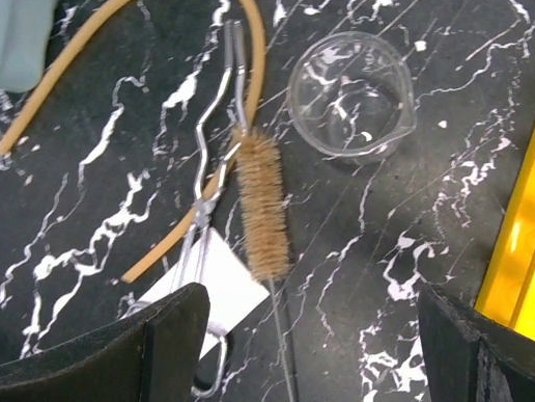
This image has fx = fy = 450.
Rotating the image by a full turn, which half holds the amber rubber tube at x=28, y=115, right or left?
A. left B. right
A
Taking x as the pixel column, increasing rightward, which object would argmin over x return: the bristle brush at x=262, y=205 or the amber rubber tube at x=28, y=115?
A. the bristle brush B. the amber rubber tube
B
